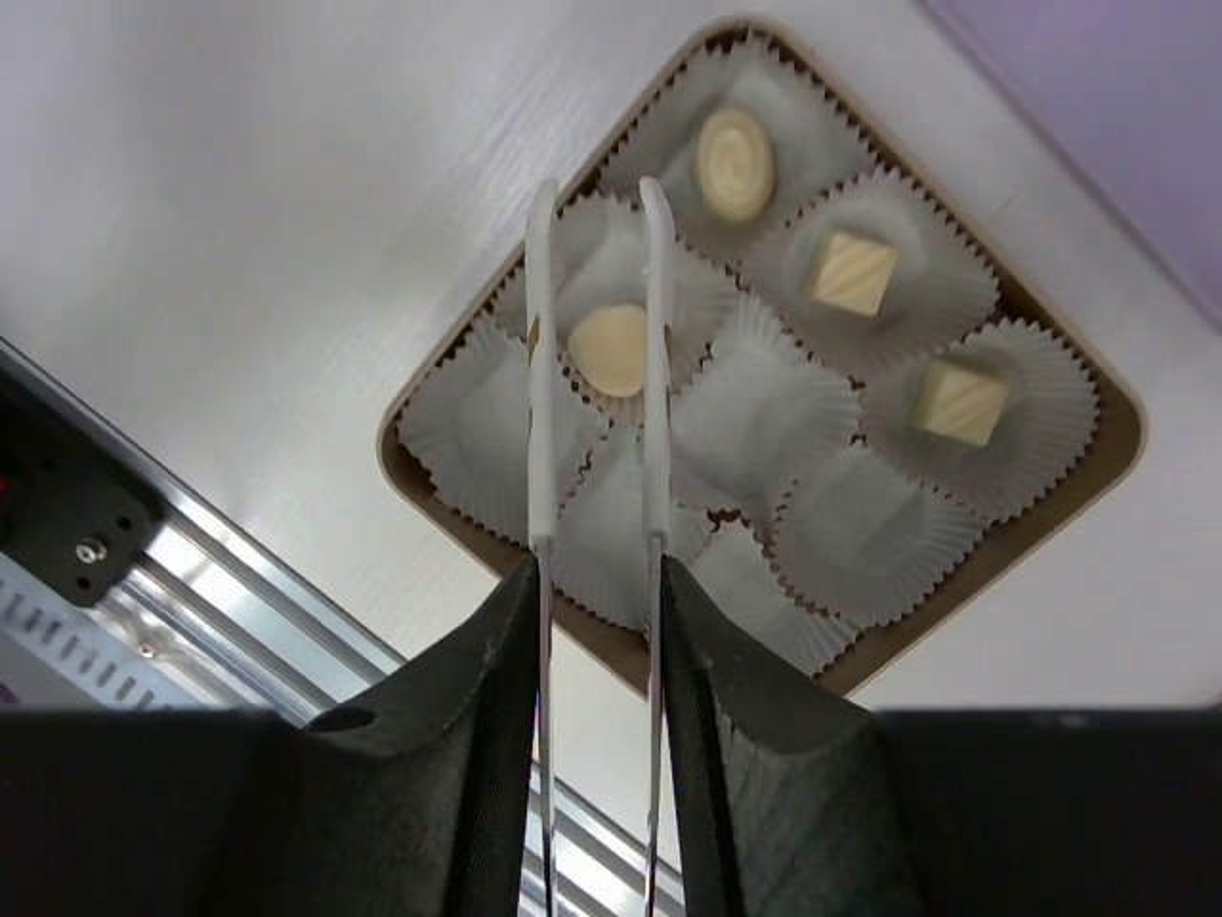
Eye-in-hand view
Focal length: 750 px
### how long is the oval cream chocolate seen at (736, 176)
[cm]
3.6 centimeters.

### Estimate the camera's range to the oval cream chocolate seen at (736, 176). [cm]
24.6 centimeters.

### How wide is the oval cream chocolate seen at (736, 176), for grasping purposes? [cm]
2.5 centimeters.

